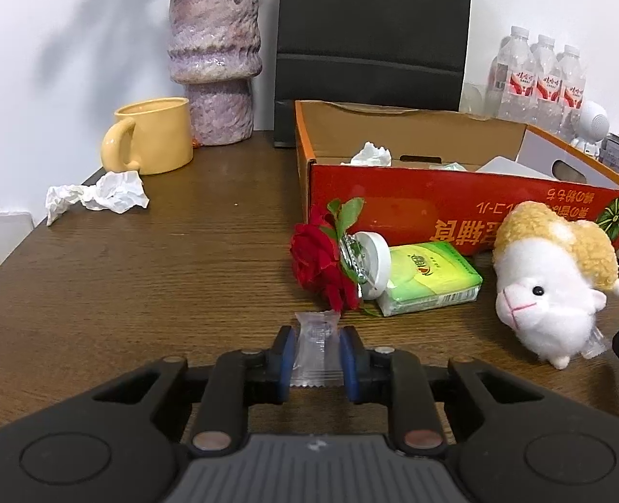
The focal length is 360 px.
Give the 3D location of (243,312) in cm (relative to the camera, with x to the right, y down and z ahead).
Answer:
(-3.9, 3.6, 20.7)

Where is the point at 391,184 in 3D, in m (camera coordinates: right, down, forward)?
(0.051, -0.042, 0.219)

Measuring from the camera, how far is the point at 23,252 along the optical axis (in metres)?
0.247

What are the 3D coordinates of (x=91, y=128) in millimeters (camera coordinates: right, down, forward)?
(-407, -226, 552)

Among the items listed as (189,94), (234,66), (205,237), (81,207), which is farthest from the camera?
(189,94)

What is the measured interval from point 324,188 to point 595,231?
192mm

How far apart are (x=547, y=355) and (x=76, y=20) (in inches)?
30.27

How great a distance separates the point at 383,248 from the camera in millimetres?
192

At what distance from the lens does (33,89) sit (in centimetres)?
49.3

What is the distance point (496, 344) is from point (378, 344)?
0.071 meters

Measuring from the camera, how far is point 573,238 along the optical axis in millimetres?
187

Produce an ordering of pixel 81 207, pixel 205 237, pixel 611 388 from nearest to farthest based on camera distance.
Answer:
pixel 611 388
pixel 205 237
pixel 81 207

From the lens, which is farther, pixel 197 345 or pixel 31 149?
pixel 31 149

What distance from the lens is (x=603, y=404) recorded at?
0.453 ft

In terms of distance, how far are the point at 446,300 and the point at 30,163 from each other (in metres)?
0.796

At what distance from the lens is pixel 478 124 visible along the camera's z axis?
416 mm

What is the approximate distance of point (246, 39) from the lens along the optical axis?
1.334 feet

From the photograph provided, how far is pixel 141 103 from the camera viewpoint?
0.406 m

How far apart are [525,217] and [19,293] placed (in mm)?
362

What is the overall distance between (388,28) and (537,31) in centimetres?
33.6

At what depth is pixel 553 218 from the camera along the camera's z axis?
19.6cm

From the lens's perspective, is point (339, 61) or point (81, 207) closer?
point (81, 207)

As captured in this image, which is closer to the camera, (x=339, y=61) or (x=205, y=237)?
(x=205, y=237)
